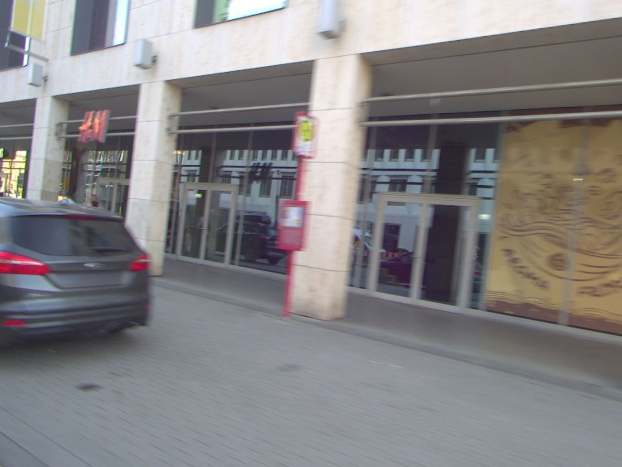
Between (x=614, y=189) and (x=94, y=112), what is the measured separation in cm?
1382

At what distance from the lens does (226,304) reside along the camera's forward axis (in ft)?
27.1

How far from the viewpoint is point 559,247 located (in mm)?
8509

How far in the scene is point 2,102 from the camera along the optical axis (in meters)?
15.2

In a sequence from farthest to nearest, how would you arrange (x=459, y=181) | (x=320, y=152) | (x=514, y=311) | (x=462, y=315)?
(x=459, y=181) → (x=462, y=315) → (x=514, y=311) → (x=320, y=152)

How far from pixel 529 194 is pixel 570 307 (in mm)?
2204

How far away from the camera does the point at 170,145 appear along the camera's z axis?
423 inches

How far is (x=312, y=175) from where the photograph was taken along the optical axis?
787 centimetres

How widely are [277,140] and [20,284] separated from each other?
11.4 meters

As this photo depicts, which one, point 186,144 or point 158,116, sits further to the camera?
point 186,144

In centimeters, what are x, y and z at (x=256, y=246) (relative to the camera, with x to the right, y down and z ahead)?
(-213, 50, 1808)

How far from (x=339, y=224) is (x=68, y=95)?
30.8 ft

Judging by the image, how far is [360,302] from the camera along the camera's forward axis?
996cm

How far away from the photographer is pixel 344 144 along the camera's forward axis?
7547 mm

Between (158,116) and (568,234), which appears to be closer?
(568,234)

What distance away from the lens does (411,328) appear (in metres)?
7.61

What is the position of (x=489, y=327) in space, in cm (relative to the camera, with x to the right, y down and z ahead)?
(345, 175, 867)

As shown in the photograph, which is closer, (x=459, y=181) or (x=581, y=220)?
(x=581, y=220)

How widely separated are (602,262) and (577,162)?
1.84m

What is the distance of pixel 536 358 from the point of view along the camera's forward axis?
20.6 feet

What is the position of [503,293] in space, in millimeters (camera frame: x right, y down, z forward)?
(3877, 1165, 9021)

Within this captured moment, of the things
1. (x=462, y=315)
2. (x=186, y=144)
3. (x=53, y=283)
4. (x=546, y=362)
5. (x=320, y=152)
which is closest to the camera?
(x=53, y=283)

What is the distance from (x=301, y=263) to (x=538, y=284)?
464 centimetres
